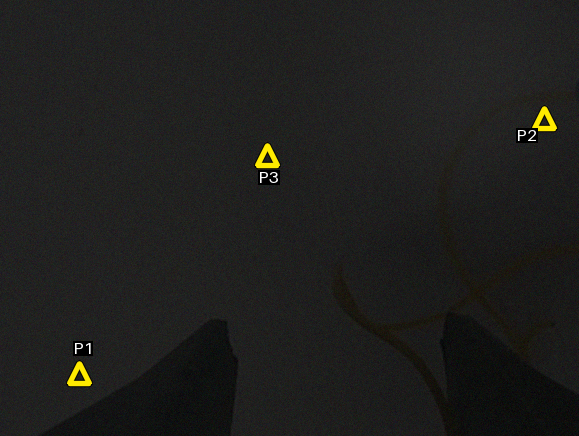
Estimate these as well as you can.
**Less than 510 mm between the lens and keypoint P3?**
Yes.

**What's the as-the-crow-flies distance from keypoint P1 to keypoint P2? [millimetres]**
Taking depth into account, keypoint P1 and keypoint P2 are 186 mm apart.

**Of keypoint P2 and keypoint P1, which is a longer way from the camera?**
Given keypoint P2 and keypoint P1, the farther one from the lens is keypoint P1.

